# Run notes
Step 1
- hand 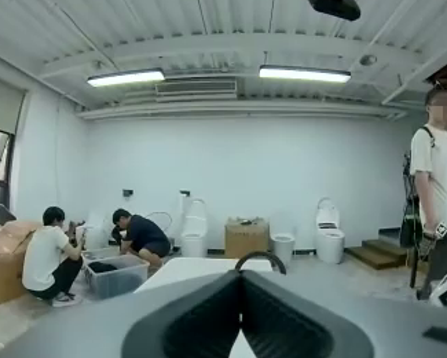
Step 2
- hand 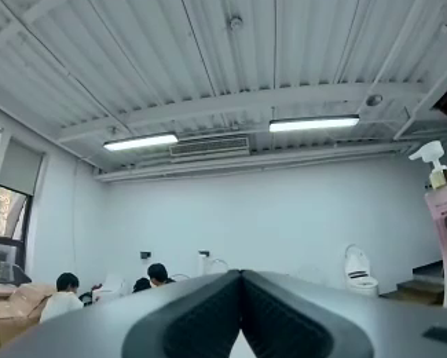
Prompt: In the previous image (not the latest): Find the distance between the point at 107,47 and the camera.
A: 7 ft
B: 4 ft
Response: A

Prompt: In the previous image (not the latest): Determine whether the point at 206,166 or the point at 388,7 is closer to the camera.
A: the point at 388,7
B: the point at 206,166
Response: A

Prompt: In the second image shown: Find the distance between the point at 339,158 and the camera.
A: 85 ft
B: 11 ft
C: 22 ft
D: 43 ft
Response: B

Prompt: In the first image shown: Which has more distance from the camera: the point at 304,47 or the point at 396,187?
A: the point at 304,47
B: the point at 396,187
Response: B

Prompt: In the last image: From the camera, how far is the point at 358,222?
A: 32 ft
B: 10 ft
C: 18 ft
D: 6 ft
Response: B

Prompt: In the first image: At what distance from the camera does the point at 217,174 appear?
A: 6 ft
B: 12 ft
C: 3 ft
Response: B

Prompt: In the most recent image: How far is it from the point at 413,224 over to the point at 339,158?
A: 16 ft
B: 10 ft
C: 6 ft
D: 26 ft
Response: C

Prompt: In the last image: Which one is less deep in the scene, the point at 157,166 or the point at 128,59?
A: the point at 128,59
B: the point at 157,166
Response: A

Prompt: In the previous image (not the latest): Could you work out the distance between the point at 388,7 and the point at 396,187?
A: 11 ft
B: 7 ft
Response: A

